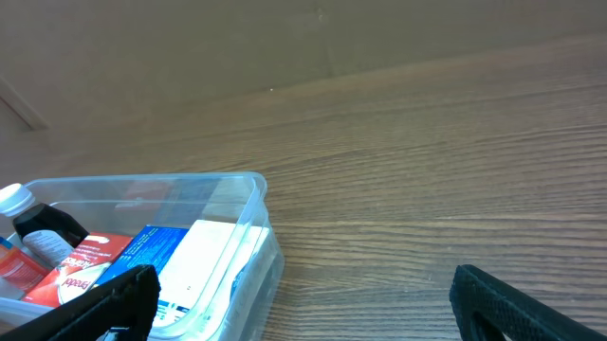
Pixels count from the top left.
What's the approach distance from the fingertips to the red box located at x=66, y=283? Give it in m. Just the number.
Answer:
0.150
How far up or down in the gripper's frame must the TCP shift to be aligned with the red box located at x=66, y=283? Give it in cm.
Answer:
down: 15.4
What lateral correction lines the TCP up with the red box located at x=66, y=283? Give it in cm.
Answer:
left: 22.9
